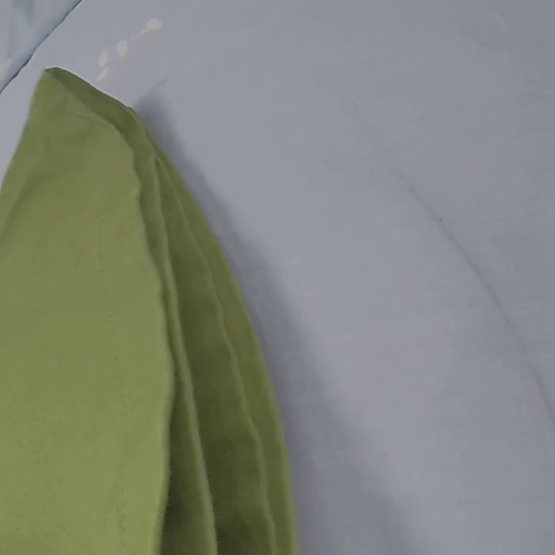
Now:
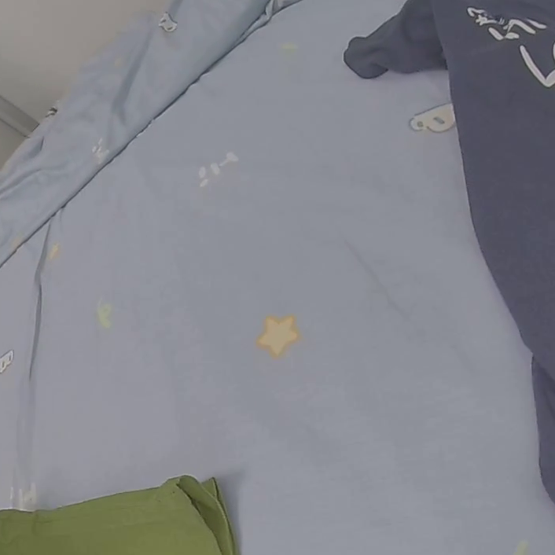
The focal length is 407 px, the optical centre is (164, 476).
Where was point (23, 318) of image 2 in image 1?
out of view
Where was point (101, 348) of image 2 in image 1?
out of view
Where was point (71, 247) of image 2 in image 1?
out of view
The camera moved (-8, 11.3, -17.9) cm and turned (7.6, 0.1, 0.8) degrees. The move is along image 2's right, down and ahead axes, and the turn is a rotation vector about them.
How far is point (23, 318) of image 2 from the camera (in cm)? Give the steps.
Same point in image 1: out of view, so can't triangulate
Depth by eye ≈ 58.2 cm
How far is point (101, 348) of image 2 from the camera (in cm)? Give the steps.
Same point in image 1: out of view, so can't triangulate
Depth by eye ≈ 42.8 cm
